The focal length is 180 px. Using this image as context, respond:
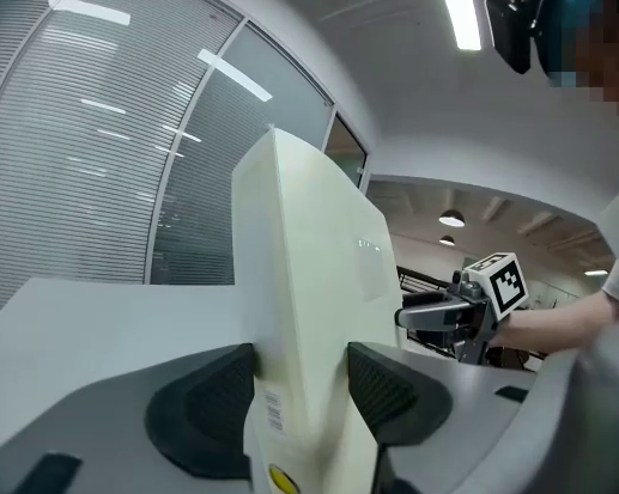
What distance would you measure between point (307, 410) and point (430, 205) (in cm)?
436.5

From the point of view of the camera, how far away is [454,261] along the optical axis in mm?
3976

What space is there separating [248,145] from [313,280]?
1257 mm

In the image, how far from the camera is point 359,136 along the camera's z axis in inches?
78.91

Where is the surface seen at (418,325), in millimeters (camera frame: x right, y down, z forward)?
(141, 100, 200)

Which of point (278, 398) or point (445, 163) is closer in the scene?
point (278, 398)

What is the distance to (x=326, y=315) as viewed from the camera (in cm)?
9.8

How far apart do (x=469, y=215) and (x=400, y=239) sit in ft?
6.418

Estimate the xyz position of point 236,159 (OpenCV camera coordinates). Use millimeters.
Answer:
(-457, -560, 1039)

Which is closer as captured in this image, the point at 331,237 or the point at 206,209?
the point at 331,237

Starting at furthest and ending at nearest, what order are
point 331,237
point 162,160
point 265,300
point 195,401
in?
1. point 162,160
2. point 331,237
3. point 265,300
4. point 195,401

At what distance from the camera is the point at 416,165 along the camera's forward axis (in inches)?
82.84

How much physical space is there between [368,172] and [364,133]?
0.532 metres

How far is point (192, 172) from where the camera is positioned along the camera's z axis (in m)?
0.863

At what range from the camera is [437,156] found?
6.403 feet

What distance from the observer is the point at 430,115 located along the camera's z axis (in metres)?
2.008

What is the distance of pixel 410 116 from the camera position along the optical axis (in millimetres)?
2179

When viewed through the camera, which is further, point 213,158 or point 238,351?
point 213,158

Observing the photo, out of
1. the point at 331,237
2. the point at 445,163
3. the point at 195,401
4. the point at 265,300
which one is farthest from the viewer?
the point at 445,163

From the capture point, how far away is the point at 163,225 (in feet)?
2.666

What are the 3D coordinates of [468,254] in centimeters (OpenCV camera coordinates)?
(407.2, 13.7, 378.4)

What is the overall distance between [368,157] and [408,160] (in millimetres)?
554

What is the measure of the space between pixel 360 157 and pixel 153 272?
2.527 metres
